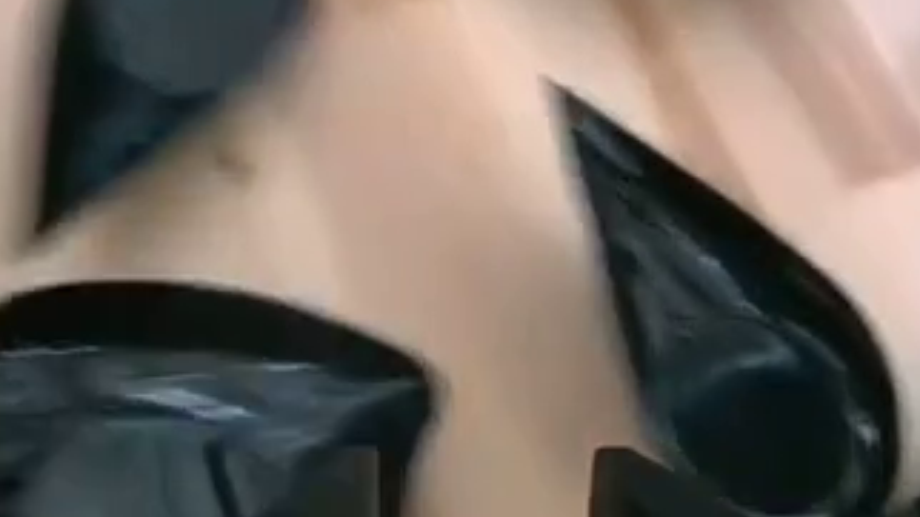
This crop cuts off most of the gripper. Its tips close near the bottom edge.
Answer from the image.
Q: gripper axis vs the teardrop plate @ (730,341): inside 0.8 in?
A: no
Q: Robot, how far forward along the tool axis is the teardrop plate @ (730,341) from your fingertips? Use a full sentence.
A: The along-axis distance from the fingertips to the teardrop plate @ (730,341) works out to 2.3 in.
Q: How far left or right of the fingertips is the wavy-edged plate @ (101,484)? Use a full sentence.
A: Laterally, the wavy-edged plate @ (101,484) lies away from the gripper tips by 2.2 in to the left.
